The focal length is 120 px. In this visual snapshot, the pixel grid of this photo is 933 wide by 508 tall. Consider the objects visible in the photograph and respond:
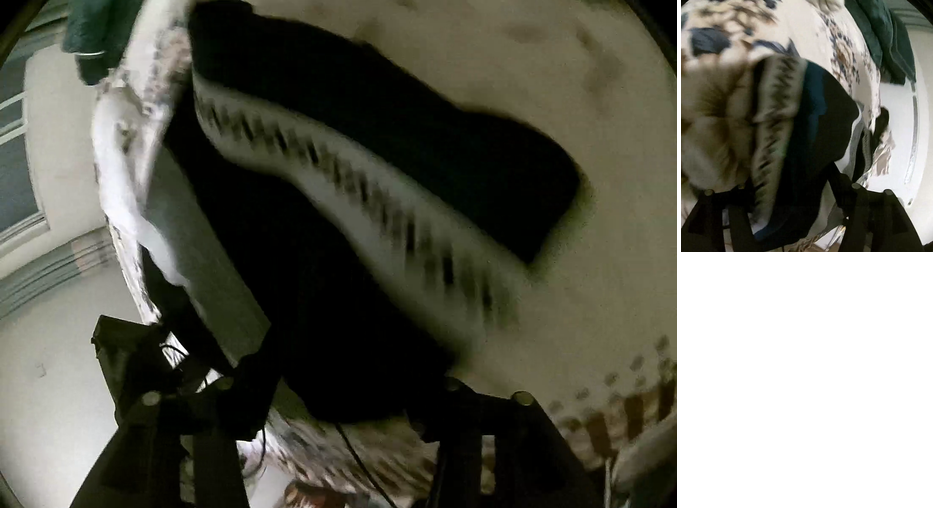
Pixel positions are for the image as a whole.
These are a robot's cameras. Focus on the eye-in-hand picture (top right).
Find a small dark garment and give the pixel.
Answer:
[816,120]

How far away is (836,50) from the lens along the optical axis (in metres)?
0.24

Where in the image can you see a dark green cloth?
(884, 38)

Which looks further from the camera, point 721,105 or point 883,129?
point 883,129

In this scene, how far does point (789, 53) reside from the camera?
0.14 m

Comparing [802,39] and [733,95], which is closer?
[733,95]

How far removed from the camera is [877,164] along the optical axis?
0.67m

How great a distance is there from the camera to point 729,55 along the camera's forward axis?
0.08m

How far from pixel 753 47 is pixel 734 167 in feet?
0.41

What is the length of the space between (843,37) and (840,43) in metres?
0.05

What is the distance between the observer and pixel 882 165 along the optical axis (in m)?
0.64

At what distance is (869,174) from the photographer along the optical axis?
56.4cm

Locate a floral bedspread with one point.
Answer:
(719, 38)

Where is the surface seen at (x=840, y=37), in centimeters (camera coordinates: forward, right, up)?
(25.2, 9.8, 24.4)

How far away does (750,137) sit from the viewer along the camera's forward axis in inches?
4.31

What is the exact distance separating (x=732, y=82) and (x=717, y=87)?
16 millimetres

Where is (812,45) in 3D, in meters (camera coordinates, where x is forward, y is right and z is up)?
(0.172, 0.012, 0.138)

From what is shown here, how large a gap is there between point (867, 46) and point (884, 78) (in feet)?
1.12

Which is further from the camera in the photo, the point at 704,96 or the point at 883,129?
the point at 883,129

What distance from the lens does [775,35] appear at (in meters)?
0.12
